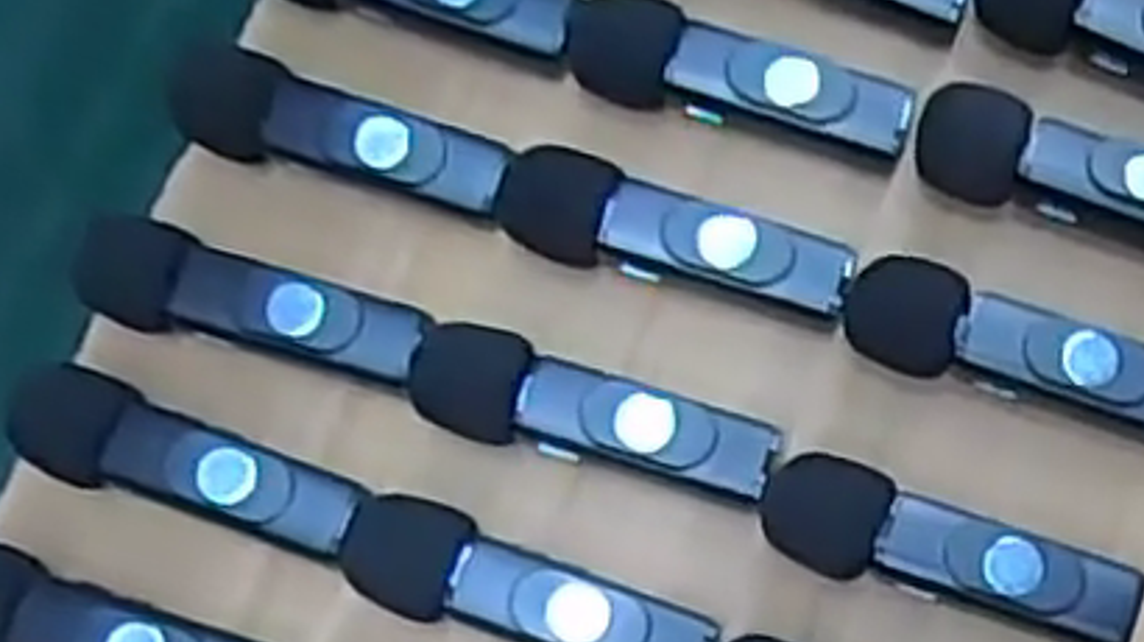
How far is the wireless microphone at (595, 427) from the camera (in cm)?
28.9
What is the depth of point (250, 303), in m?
0.287
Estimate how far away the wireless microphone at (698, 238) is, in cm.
29.4
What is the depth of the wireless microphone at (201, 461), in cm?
28.6
